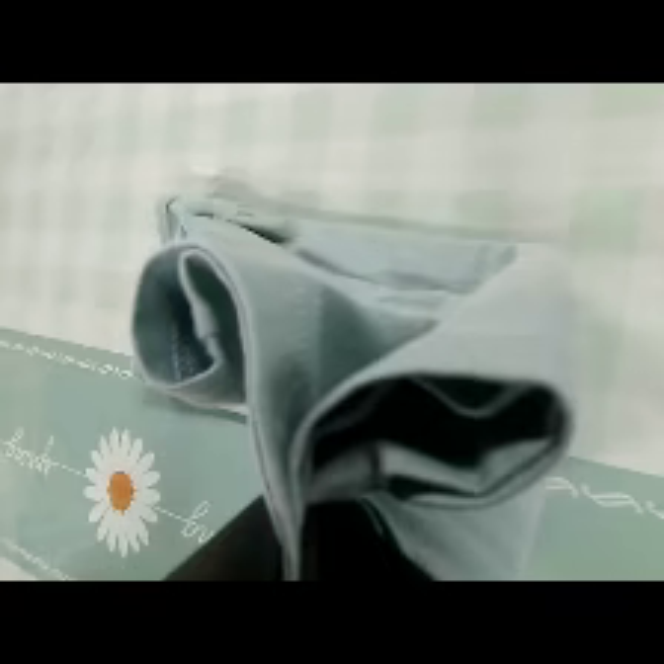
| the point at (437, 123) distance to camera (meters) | 0.46 |
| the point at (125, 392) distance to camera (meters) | 0.66 |
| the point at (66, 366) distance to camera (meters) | 0.72 |
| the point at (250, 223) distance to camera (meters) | 0.56 |
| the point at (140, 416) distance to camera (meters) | 0.64 |
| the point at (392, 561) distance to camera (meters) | 0.14 |
